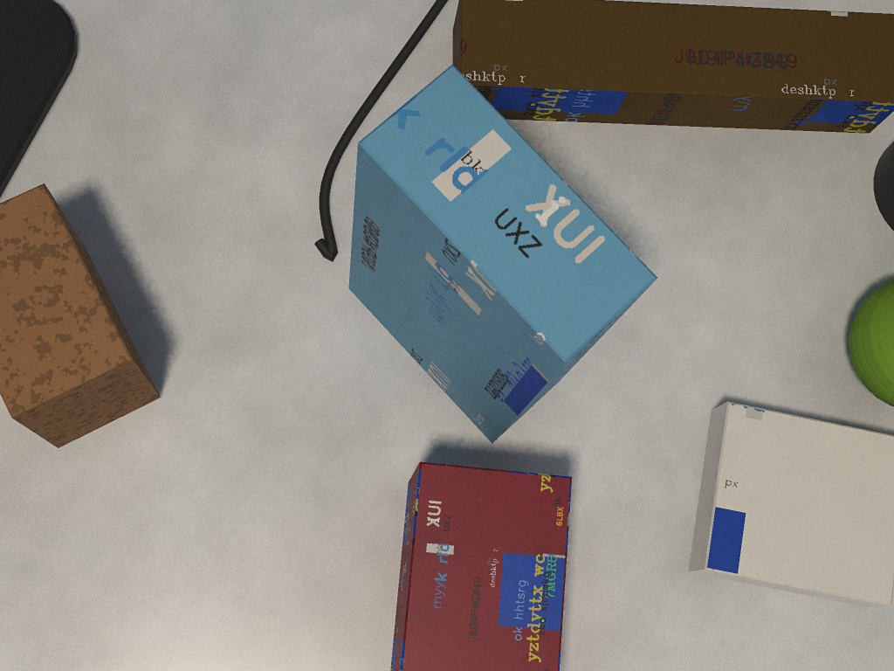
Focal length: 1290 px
Q: Looking at this photo, what's the depth of the box at x=60, y=328?
A: Approximately 47.2 cm.
Q: depth from camera for the spot at pixel x=232, y=315
A: Approximately 56.4 cm.
Q: So how far away from us is the spot at pixel x=25, y=411 in this picture?
A: Approximately 46.6 cm.
